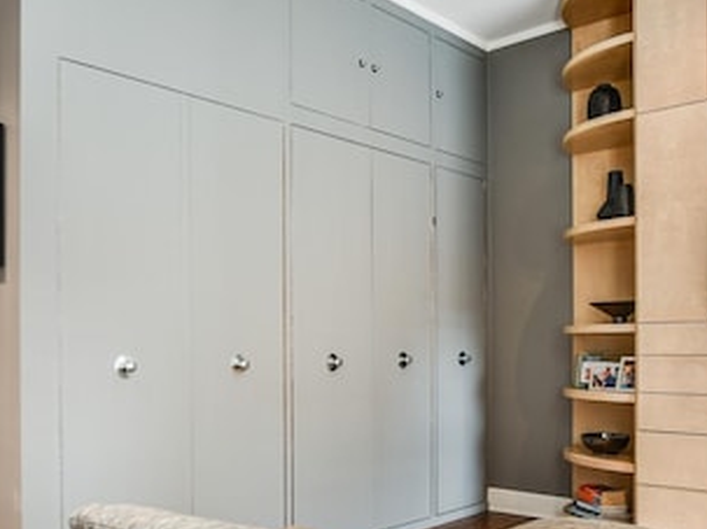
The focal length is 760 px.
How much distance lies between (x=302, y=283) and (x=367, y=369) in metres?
0.62

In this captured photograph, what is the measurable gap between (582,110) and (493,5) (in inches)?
30.0

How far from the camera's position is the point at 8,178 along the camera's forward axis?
2.65 meters

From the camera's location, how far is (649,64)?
366cm

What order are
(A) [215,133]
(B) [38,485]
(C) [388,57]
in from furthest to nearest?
1. (C) [388,57]
2. (A) [215,133]
3. (B) [38,485]

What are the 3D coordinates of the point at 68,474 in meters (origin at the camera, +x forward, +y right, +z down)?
(2.60, -1.01, 0.75)

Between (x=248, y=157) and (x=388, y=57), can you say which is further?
(x=388, y=57)

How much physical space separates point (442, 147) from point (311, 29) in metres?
1.11

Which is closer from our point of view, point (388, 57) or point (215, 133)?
point (215, 133)

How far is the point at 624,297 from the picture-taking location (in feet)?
13.6

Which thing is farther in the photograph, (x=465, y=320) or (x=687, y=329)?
(x=465, y=320)

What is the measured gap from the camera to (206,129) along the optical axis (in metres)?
3.17

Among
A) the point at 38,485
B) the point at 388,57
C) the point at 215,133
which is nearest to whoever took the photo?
the point at 38,485

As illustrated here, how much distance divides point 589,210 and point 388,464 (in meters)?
1.80

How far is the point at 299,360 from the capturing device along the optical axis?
347 cm

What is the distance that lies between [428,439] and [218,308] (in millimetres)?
1617

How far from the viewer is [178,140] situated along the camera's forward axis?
3.06 m

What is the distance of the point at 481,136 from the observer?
4743mm

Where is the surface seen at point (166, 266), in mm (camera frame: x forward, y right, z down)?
(2969, -735, 15)

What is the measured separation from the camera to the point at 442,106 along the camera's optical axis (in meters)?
4.45

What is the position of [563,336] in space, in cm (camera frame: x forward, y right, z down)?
(435, 120, 42)

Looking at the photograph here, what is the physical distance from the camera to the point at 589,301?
423cm

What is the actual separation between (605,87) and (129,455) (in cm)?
304
